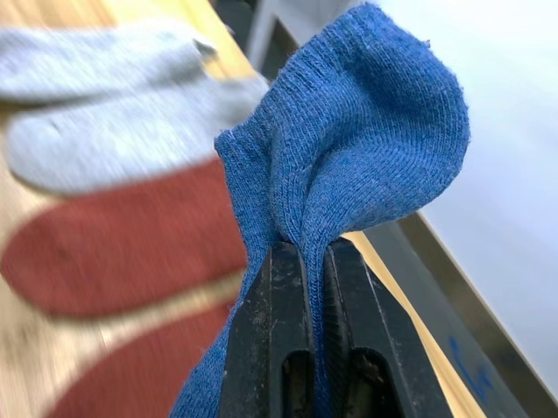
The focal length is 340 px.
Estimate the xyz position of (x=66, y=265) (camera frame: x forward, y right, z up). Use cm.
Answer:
(19.4, -12.2, -3.2)

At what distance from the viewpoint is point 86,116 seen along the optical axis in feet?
0.801

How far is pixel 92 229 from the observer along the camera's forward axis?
209 millimetres

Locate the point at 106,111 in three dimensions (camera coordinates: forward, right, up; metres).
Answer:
(0.253, -0.129, 0.073)

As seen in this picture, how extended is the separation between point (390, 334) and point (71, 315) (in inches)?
7.29

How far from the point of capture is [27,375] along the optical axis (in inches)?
6.65

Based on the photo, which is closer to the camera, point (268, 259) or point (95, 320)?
point (268, 259)

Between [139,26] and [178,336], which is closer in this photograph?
[178,336]

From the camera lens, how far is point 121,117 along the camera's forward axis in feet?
0.841

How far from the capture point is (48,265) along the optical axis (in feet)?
0.626

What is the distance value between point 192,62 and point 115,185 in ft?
0.451

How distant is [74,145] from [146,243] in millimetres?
88

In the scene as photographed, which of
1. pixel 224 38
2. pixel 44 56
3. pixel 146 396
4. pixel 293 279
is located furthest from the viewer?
pixel 224 38

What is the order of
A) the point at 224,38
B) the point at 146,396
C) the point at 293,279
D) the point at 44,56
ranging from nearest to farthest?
the point at 293,279 < the point at 146,396 < the point at 44,56 < the point at 224,38

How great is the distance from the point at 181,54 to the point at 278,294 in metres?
0.292

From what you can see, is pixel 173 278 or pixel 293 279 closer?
pixel 293 279

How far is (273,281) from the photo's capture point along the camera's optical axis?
7.3 centimetres

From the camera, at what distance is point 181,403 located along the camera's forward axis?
88 mm

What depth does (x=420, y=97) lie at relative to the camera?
3.77 inches

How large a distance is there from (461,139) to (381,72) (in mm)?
31

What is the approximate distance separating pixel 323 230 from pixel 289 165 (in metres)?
0.021

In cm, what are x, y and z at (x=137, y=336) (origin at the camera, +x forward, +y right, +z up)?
(18.9, -7.8, -7.1)

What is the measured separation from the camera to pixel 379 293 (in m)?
0.071
